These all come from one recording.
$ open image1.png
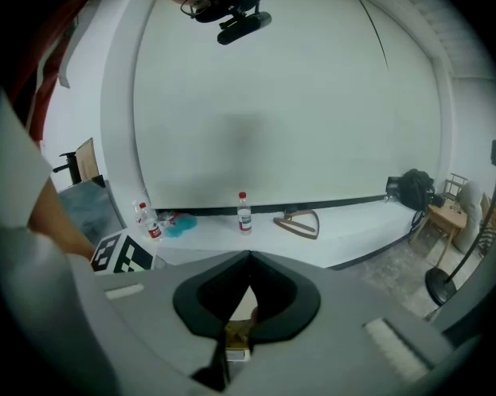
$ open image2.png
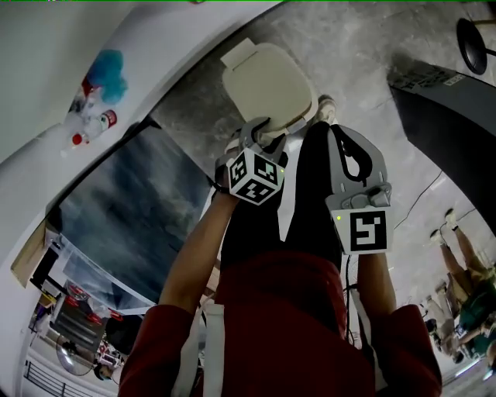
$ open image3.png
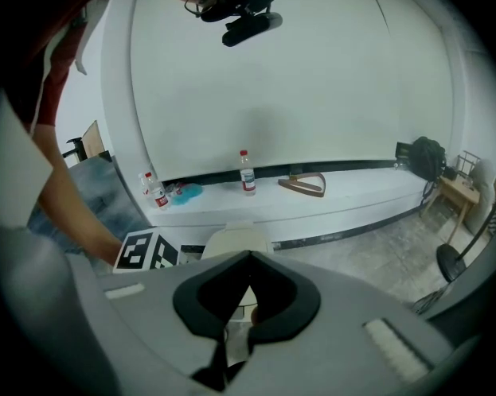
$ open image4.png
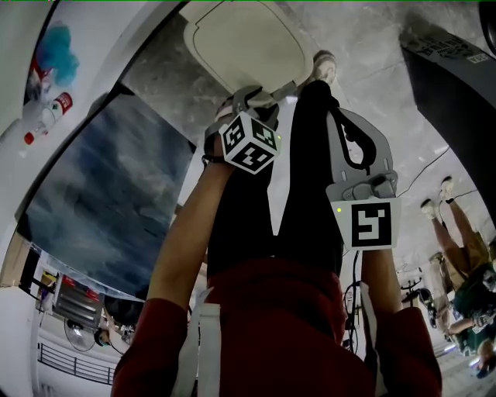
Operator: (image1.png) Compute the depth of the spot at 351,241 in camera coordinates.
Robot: 49.8 cm
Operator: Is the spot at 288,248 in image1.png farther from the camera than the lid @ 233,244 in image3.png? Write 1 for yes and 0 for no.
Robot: 1
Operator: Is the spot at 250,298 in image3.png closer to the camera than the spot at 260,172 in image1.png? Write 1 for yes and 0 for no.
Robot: 1
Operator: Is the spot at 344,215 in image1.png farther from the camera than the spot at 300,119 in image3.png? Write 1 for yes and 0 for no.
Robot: 1
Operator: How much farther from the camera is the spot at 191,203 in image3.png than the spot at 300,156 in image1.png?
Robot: 8.3 cm
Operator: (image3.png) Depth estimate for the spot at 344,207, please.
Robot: 52.9 cm
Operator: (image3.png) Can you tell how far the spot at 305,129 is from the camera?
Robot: 52.0 cm
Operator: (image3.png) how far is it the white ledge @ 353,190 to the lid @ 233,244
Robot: 63.2 cm
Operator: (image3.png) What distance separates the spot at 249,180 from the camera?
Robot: 56.1 cm
